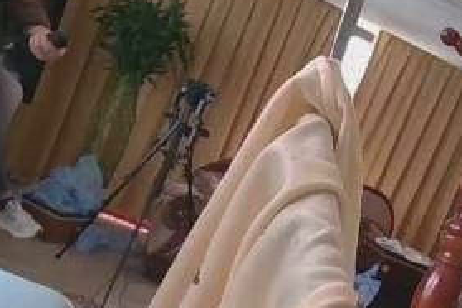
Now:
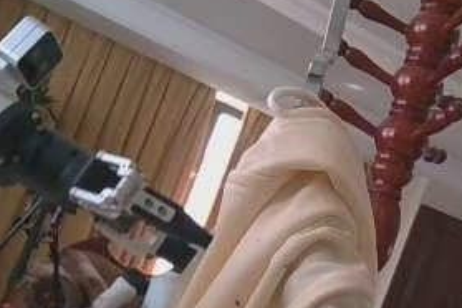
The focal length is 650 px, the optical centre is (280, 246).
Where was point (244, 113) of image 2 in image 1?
[375, 36]
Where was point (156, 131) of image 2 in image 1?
[286, 55]
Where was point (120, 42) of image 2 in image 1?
out of view
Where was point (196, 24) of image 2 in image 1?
out of view
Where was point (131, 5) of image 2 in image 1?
out of view
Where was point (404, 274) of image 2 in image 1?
out of view
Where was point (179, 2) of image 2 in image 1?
out of view
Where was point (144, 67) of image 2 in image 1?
out of view
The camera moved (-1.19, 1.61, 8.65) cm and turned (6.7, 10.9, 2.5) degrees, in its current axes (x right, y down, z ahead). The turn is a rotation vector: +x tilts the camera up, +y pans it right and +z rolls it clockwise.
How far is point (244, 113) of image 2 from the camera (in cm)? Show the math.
Same point in image 1: (375, 36)
Lens distortion: small
Without the rotation = (375, 36) rotated by (-6.7, -10.9, -2.5) degrees = (242, 118)
Parallax in y = 118 - 113 = 5 px, too small to triangulate
Estimated depth: about 530.9 cm
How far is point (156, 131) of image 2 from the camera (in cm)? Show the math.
Same point in image 1: (286, 55)
Lens distortion: small
Without the rotation = (286, 55) rotated by (-6.7, -10.9, -2.5) degrees = (156, 135)
Parallax in y = 135 - 131 = 4 px, too small to triangulate
Estimated depth: about 496.0 cm
